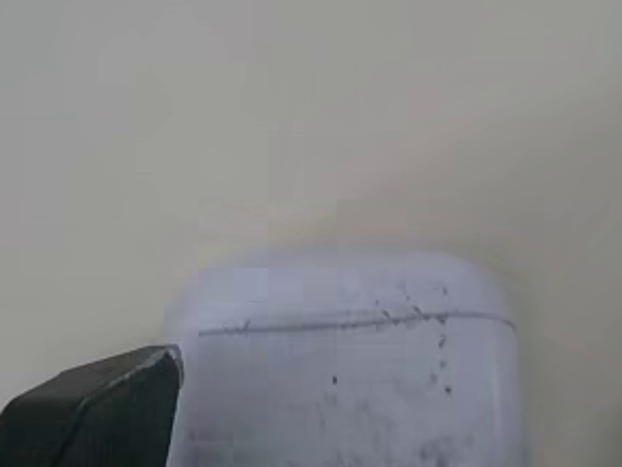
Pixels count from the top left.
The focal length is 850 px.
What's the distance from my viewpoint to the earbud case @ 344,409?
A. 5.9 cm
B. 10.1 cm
B.

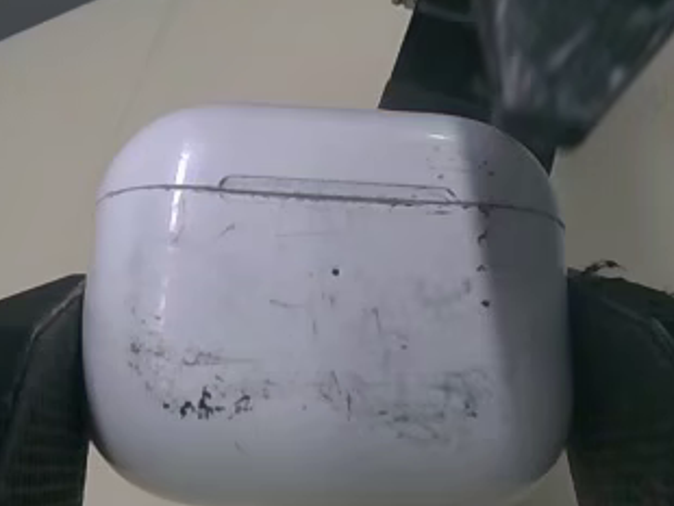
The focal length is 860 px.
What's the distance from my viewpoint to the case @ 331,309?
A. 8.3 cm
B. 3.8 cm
A.

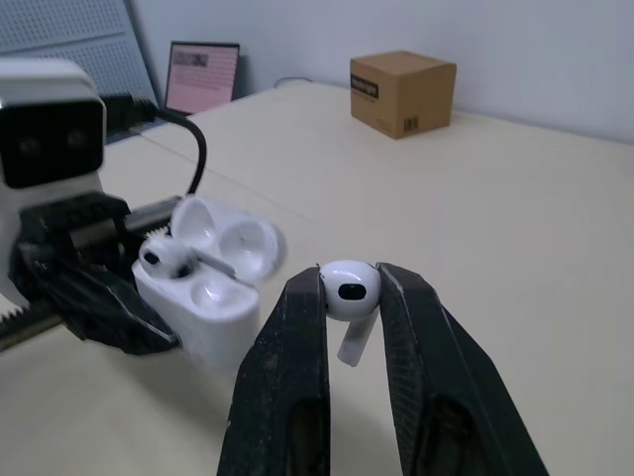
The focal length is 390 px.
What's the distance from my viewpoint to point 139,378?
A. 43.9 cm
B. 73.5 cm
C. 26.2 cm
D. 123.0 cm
C.

